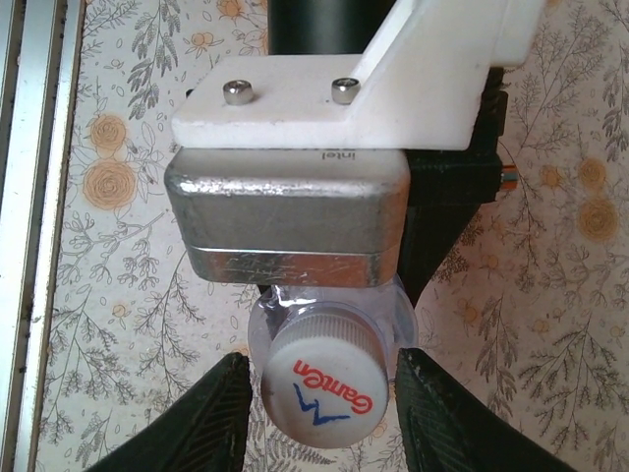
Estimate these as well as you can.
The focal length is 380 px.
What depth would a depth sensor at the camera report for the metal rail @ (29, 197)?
The depth of the metal rail @ (29, 197) is 283 mm.
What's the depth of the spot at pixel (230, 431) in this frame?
The z-distance from the camera to the spot at pixel (230, 431) is 79 mm.
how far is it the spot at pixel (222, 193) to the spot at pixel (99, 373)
Measured in 3D, the distance from the spot at pixel (222, 193) to the spot at pixel (99, 373) is 285 mm.
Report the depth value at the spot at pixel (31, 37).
The estimated depth of the spot at pixel (31, 37) from the camera is 292 mm.
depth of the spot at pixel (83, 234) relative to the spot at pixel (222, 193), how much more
The depth offset of the spot at pixel (83, 234) relative to the spot at pixel (222, 193) is 227 mm.
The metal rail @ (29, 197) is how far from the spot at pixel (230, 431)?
In the real scene, the spot at pixel (230, 431) and the metal rail @ (29, 197) are separated by 292 mm, point to point.
